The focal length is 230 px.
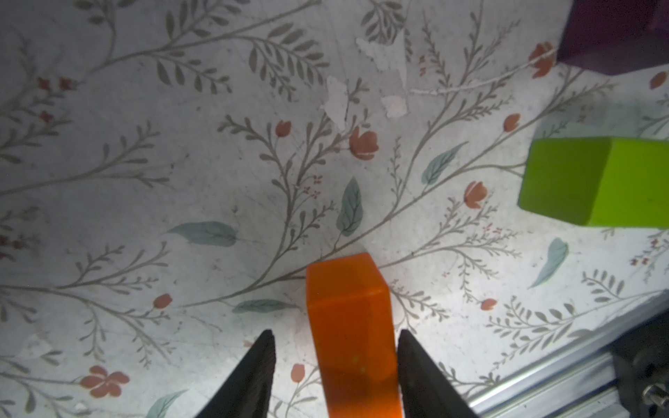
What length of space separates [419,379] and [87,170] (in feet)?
0.434

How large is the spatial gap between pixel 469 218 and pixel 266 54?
10.8 cm

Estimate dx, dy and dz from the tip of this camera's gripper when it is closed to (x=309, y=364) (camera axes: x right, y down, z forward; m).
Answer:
(-0.012, 0.023, 0.022)

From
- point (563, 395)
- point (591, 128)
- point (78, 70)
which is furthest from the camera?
point (563, 395)

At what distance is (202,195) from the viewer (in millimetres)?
93

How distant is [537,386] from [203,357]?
0.627 ft

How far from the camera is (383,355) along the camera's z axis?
0.278 ft

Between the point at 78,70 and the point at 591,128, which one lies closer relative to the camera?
the point at 78,70

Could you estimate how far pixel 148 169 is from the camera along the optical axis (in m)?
0.089

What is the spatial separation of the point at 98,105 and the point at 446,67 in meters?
0.130

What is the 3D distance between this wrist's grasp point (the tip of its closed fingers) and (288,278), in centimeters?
3.1

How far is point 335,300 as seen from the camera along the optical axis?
0.262ft

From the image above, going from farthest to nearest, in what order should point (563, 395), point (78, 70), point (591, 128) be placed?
point (563, 395) > point (591, 128) > point (78, 70)

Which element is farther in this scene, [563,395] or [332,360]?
[563,395]

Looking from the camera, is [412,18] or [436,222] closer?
[412,18]

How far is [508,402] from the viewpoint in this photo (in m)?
0.142

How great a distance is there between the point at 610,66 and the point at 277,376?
193mm

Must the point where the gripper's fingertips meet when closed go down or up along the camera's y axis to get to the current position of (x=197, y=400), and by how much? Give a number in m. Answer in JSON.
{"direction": "down", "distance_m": 0.037}

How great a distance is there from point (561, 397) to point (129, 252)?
25.0cm

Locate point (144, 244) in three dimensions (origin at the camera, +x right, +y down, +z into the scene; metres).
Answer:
(-0.077, 0.014, 0.095)

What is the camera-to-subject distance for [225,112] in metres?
0.088

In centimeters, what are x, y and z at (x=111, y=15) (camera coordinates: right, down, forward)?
(-7.3, -6.0, 7.7)

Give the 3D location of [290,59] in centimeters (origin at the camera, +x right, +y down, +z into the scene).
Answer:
(-1.6, -5.2, 8.6)

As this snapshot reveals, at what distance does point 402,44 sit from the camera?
90 mm

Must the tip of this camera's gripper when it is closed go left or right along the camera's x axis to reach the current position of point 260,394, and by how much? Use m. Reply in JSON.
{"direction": "left", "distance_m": 0.024}

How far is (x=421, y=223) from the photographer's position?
0.352 ft

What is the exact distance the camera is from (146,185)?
90 mm
